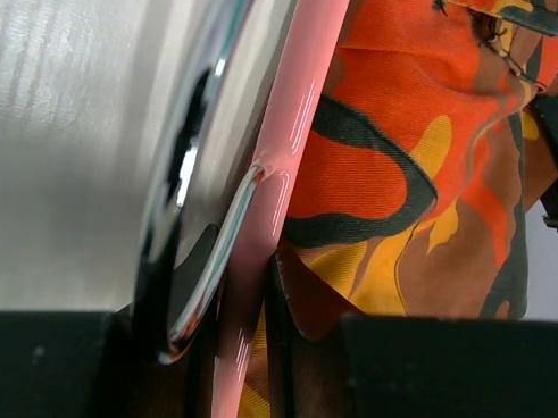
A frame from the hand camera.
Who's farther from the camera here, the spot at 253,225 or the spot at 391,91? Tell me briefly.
The spot at 391,91.
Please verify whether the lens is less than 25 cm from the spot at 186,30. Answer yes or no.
yes
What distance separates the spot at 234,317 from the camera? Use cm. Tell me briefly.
Roughly 12.1 cm.
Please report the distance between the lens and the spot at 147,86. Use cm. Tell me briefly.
I'd estimate 11.3 cm.
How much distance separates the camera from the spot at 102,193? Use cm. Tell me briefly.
The camera is 11.6 cm from the spot at 102,193.
